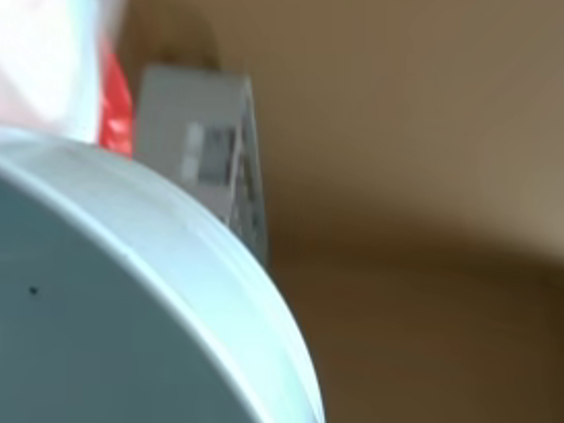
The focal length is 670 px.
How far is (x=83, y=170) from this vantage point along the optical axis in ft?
0.318

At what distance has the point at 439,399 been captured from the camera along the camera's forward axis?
1184 millimetres

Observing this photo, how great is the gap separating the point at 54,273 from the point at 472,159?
0.827 meters

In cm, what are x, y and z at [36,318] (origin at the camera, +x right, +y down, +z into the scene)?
(-4.4, 1.9, 12.3)

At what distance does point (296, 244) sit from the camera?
1.227 m

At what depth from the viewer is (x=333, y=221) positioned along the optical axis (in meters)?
1.110

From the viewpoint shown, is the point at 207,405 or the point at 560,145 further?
the point at 560,145

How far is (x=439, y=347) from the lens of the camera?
121.7 centimetres

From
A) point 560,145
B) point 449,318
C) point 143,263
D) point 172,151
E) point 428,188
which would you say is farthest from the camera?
point 449,318

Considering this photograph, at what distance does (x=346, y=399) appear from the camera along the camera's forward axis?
1.189 m

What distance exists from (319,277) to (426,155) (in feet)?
1.478

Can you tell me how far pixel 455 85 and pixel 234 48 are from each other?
0.244 meters

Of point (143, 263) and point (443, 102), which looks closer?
point (143, 263)

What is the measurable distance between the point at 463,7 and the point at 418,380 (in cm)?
76.6

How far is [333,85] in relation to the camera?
0.763 m

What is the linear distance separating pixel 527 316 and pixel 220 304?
125.3cm

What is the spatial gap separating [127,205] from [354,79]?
0.675m

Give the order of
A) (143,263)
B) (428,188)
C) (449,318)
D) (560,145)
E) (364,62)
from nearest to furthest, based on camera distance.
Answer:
(143,263) < (364,62) < (560,145) < (428,188) < (449,318)

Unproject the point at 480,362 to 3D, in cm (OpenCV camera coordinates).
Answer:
(36.6, 27.8, 120.7)

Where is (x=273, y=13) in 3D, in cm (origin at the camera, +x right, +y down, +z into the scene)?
(-0.7, -19.3, 66.0)

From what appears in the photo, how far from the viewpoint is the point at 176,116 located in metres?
0.643

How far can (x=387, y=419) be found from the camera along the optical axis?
1175 millimetres

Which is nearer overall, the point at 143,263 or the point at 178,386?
the point at 143,263
